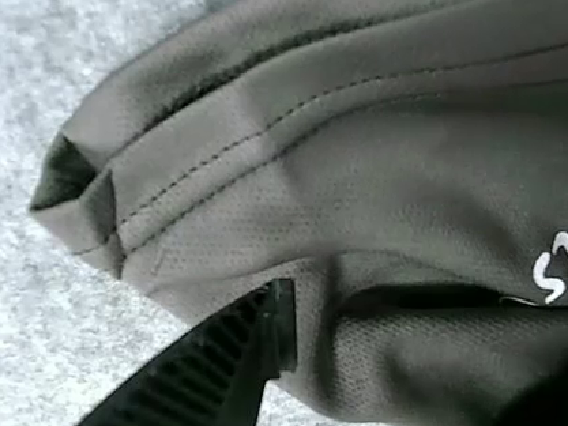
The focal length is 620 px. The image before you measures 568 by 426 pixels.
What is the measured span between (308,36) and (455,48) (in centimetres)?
2.6

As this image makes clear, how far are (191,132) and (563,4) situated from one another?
69 mm

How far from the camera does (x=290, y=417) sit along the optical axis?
0.181 meters

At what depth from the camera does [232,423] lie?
0.324 ft

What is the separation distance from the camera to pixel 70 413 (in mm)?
182

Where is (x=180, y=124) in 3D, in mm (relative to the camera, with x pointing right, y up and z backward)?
(-19, 16, -115)

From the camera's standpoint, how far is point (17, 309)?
15.9 centimetres

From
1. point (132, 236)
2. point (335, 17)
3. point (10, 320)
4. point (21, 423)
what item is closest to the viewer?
point (335, 17)

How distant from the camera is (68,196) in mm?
124

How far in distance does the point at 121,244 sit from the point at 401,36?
0.070 meters

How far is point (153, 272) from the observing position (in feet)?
0.433

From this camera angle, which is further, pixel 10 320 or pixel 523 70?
pixel 10 320

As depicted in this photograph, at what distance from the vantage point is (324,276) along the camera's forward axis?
0.456 ft

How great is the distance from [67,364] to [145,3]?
0.102 m

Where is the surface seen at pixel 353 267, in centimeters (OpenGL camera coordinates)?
(1.6, -1.2, -14.0)

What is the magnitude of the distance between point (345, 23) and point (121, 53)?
0.043 m

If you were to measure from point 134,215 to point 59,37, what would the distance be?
0.119 ft

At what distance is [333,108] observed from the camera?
0.112 m

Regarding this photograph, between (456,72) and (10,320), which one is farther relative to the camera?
(10,320)

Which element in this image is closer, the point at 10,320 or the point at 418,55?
the point at 418,55

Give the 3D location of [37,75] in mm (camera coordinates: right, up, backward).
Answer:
(-47, 26, -121)

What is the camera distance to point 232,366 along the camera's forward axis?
0.104 meters

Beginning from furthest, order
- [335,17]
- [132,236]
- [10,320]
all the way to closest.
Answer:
1. [10,320]
2. [132,236]
3. [335,17]
